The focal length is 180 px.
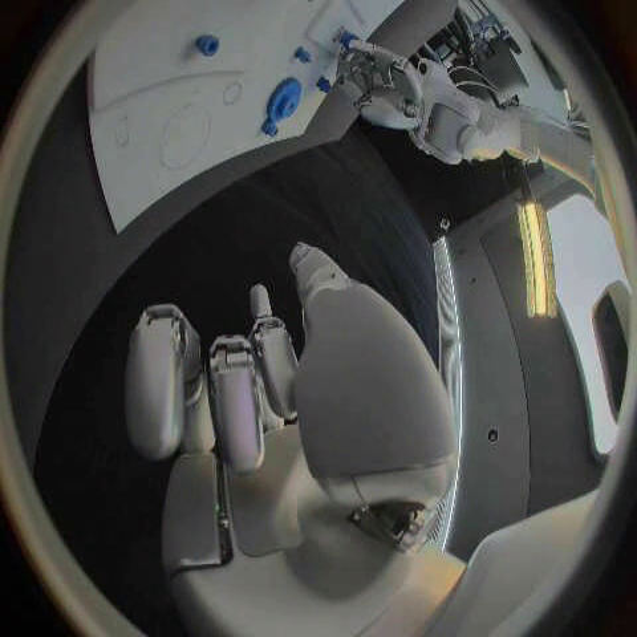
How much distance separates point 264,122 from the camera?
203 mm

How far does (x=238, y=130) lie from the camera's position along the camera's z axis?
0.175 m

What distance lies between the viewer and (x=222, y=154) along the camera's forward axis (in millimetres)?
186
